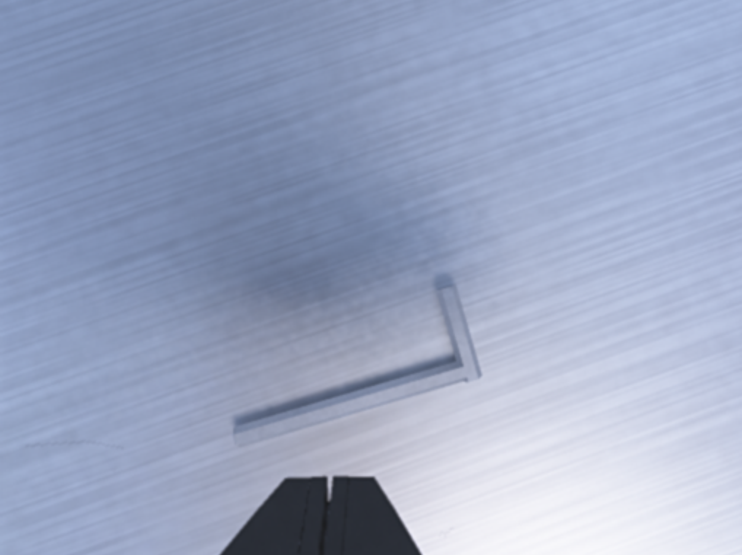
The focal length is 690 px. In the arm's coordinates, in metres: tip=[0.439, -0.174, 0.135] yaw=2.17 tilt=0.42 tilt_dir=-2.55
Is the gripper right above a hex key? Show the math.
Hex key: at (382, 391)
Going straight down, the gripper lands at: (347, 422)
Error right in the picture ≈ 0.007 m
Error up in the picture ≈ 0.006 m
Picture right, in the arm's axes = (cos(yaw), sin(yaw)) = (cos(2.17), sin(2.17)) = (-0.564, 0.826)
Picture up, in the arm's axes = (-sin(yaw), cos(yaw)) = (-0.826, -0.564)
Move = error right × picture right + error up × picture up = 0.007 × (-0.564, 0.826) + 0.006 × (-0.826, -0.564) = (-0.009, 0.002) m
Goal = tip + move = (0.439, -0.174) + (-0.009, 0.002) = (0.430, -0.172) m
Distance to move = √((-0.009)² + 0.002²) = 0.009 m
Lined up (within 0.02 m)? 0.009 < 0.02, so yes
